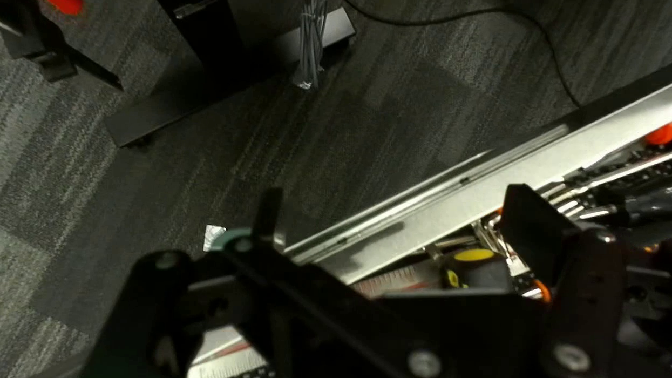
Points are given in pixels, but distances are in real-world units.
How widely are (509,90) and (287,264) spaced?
1249 millimetres

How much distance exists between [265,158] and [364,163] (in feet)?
0.914

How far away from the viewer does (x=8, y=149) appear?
1.065 m

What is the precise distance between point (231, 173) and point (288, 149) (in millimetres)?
171

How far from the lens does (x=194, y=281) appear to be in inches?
3.74

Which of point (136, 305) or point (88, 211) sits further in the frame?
point (88, 211)

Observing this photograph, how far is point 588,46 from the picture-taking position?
121.8 cm

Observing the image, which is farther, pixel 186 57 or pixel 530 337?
pixel 186 57

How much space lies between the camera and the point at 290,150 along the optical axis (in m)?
1.119

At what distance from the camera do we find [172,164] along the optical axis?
1.090 meters

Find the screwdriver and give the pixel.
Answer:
[479,269]

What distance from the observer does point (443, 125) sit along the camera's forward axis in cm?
116.5

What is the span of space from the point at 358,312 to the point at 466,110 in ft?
3.896

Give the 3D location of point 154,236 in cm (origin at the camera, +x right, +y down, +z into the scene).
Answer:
(-49.2, 12.8, 107.5)

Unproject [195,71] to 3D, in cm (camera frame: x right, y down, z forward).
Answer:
(-38.9, -32.6, 109.7)

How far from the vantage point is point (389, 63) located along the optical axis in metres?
1.157

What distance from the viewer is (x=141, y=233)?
1074mm
